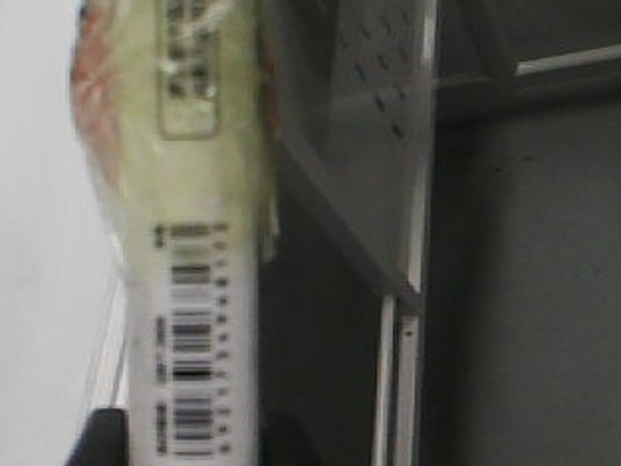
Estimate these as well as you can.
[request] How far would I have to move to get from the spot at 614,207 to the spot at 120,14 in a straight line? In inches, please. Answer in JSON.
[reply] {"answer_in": 46.8}
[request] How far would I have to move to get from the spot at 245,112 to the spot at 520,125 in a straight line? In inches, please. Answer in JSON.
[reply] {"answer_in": 49.5}
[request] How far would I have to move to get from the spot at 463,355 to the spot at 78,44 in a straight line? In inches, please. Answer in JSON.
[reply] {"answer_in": 44.2}
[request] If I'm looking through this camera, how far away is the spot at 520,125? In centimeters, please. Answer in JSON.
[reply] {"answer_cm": 131.2}
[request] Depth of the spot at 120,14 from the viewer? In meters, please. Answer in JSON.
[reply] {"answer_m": 0.092}
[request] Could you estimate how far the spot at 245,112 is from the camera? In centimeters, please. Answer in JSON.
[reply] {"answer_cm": 9.3}
